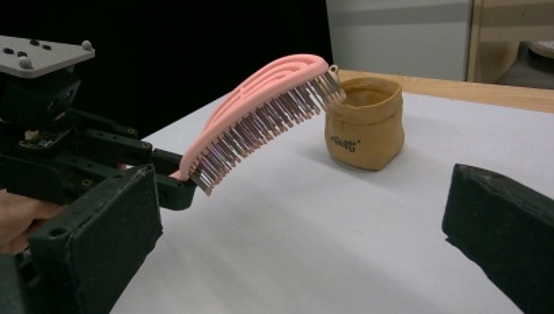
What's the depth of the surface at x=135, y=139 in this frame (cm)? Its depth is about 24 centimetres.
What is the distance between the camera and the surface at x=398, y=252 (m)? That's 0.23 metres.
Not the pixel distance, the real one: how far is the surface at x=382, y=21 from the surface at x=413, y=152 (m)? I get 1.33 metres.
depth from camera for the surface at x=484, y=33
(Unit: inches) Its depth is about 47 inches.
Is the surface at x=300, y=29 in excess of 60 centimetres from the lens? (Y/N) Y.
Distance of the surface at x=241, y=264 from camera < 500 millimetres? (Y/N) Y.
